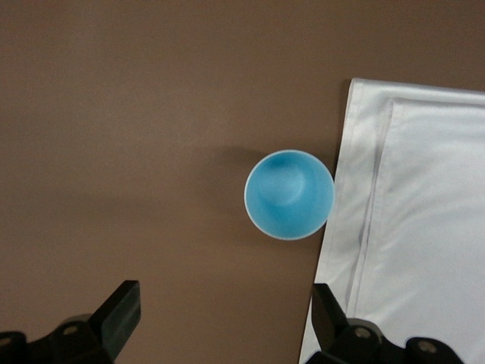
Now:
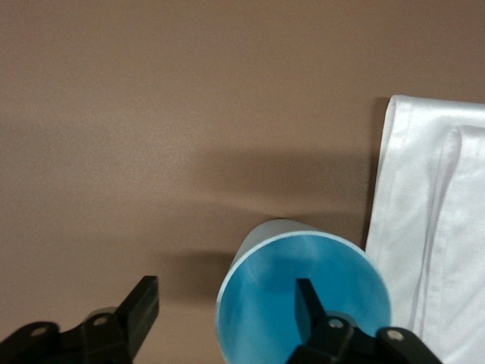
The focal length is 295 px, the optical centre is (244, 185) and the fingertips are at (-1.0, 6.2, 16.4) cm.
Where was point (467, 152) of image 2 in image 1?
[396, 113]
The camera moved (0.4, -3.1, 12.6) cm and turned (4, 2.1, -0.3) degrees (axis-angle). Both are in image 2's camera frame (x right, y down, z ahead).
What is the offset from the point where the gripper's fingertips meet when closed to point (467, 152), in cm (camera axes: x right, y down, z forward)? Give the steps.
In image 1: (396, 113)
Lens distortion: small
Without the rotation = (396, 113) rotated by (-4, -2.1, 0.3) degrees = (381, 136)
Parallax in x = 381 - 467 = -86 px
Pixels from centre = 381 - 244 = 137 px
Depth = (focal length * move right - pixels from centre * move ahead) / parallax = (295 * 0.4 - 137 * 12.6) / (-86) = (118 - 1726.2) / (-86) = -1608.2 / (-86) = 18.7 cm
Right of the camera ≈ 14.3 cm
Down from the camera ≈ -2.1 cm
Offset = (right, down, depth) - fingertips = (14.3, -2.1, 18.7) - (-1.0, 6.2, 16.4) = (15.3, -8.3, 2.3) cm
Is that point where the fingertips would close? no
